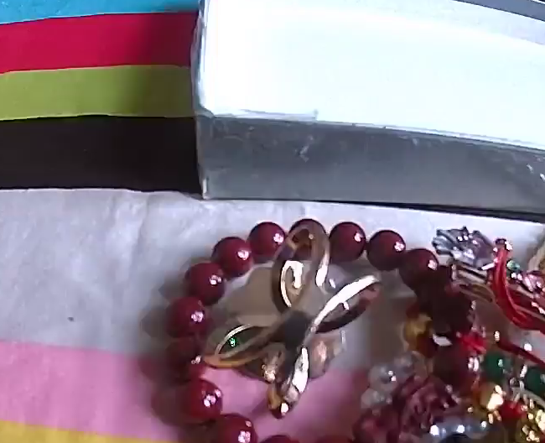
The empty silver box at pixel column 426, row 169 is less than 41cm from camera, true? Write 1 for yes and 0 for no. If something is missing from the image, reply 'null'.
1
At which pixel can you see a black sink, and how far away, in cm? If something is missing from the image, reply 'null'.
null
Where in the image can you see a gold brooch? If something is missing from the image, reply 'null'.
column 283, row 324
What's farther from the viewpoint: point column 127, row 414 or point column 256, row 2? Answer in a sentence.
Between point column 127, row 414 and point column 256, row 2, the one lying at greater depth is point column 256, row 2.
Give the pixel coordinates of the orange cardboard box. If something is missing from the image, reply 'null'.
null
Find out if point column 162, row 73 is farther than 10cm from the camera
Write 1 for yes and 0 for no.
1
